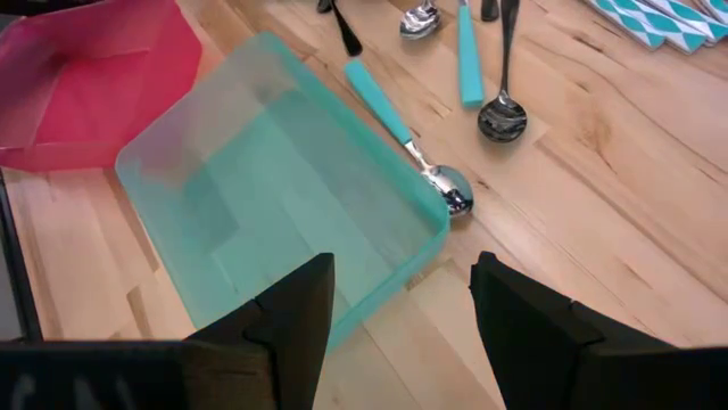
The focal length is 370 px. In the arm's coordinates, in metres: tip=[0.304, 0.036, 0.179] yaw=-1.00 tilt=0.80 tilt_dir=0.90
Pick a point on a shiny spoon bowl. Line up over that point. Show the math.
Shiny spoon bowl: at (418, 24)
Where the gripper would land: (463, 319)
Error right in the picture ~ -0.015 m
Error up in the picture ~ 0.266 m
Picture right, in the arm's axes = (cos(yaw), sin(yaw)) = (cos(-1.00), sin(-1.00)) = (0.540, -0.841)
Picture up, in the arm's axes = (-sin(yaw), cos(yaw)) = (0.841, 0.540)
Move = error right * picture right + error up * picture up = -0.015 * (0.540, -0.841) + 0.266 * (0.841, 0.540) = (0.216, 0.156) m
Goal = tip + move = (0.304, 0.036) + (0.216, 0.156) = (0.520, 0.192) m
Distance to move = sqrt(0.216**2 + 0.156**2) = 0.266 m
Lined up before the move (within 0.02 m)? 0.266 >= 0.02, so no
